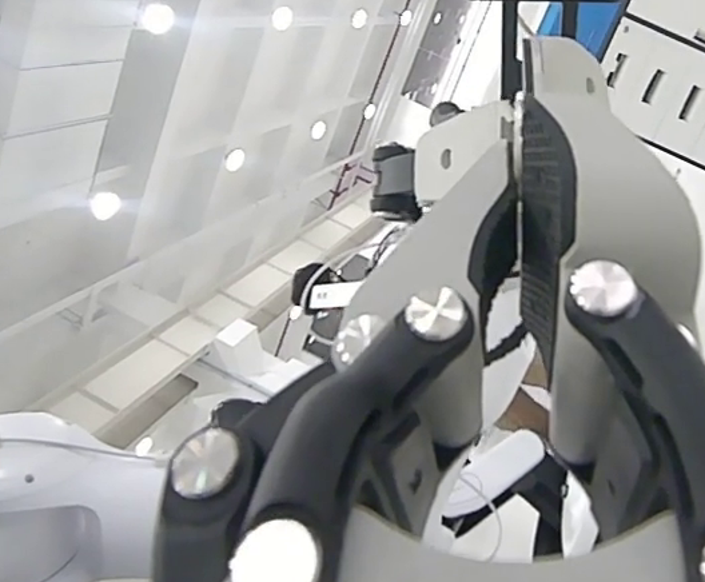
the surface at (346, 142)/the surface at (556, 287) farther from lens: surface at (346, 142)
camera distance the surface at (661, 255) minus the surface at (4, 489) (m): -0.46
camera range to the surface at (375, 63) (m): 6.25
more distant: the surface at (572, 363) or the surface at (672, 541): surface at (572, 363)
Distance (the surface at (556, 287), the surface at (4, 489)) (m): 0.55
